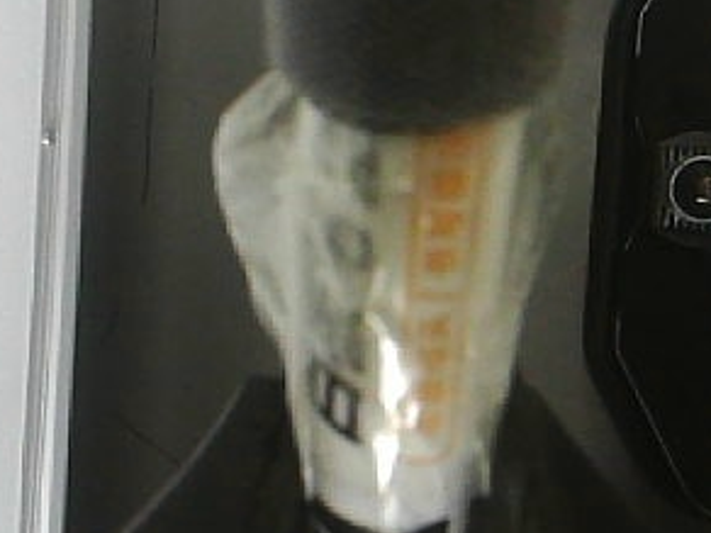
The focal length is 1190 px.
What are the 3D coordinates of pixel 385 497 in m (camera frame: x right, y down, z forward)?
(0.002, 0.017, 0.091)

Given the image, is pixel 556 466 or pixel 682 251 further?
pixel 682 251

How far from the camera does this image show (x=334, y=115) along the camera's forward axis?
72mm

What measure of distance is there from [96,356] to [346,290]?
107.2 centimetres

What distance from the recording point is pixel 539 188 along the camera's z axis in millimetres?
78

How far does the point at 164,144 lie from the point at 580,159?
1.243ft

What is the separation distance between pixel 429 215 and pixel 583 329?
3.336ft

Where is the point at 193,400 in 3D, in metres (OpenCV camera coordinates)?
(-0.149, 0.123, 1.115)

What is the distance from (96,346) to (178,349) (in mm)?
78

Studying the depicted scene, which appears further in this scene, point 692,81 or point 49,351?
point 692,81

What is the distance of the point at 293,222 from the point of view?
0.263 ft

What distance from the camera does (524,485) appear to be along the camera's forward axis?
0.097m

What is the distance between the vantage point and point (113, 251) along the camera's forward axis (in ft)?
3.643

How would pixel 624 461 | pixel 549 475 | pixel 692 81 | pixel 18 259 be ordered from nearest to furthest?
pixel 549 475
pixel 18 259
pixel 692 81
pixel 624 461

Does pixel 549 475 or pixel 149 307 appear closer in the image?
pixel 549 475

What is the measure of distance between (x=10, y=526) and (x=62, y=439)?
0.033 m

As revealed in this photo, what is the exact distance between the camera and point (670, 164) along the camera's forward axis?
2.911 ft

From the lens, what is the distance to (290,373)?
0.307ft

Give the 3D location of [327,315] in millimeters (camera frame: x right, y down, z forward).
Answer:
(-2, 3, 82)

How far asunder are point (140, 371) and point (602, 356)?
42.2 centimetres

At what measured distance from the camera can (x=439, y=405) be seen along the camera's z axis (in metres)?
0.085

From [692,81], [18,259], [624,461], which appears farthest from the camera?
[624,461]

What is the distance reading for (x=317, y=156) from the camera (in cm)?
7.5
